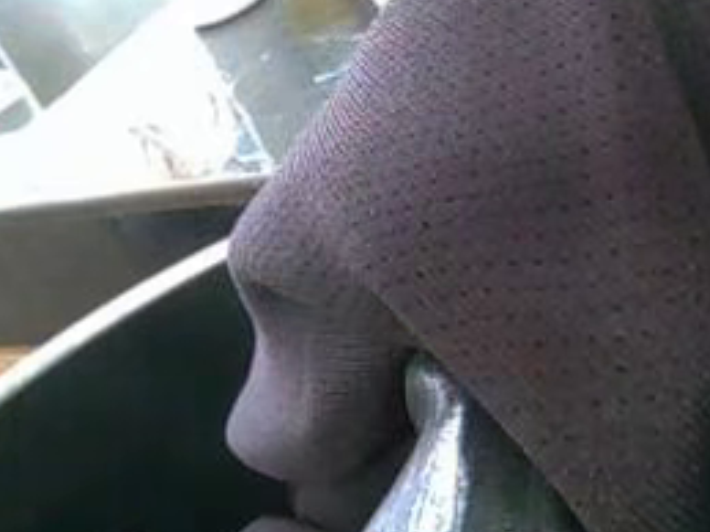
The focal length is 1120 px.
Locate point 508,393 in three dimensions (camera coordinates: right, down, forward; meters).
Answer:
(0.009, 0.007, 0.064)

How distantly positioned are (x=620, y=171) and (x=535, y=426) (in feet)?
0.05

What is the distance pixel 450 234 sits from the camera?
0.07m

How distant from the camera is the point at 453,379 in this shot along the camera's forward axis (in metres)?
0.07

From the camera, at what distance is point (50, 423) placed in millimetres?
257

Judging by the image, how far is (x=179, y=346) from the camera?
25.9 centimetres

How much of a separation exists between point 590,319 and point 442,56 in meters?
0.02

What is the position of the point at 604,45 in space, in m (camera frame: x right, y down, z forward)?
(0.015, -0.013, 0.065)

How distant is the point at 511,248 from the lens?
2.54 inches

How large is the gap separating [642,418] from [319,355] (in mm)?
34

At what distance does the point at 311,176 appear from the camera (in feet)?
0.25

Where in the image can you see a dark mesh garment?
(686, 138)

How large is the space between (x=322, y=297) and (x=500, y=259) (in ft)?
0.06

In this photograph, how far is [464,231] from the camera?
66mm

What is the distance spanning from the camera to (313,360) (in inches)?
3.65
